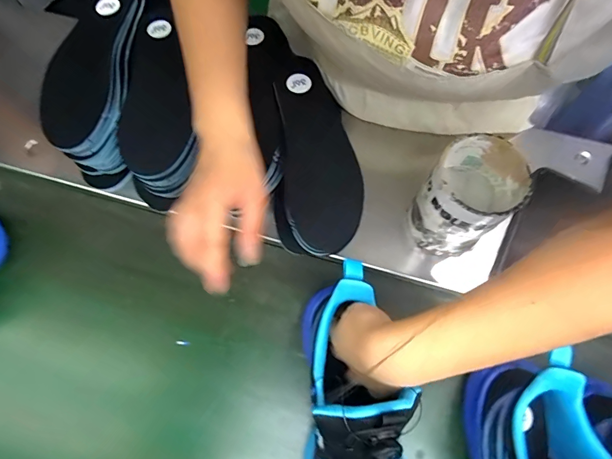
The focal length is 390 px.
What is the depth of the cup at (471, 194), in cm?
39.2
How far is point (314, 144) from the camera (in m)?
0.41
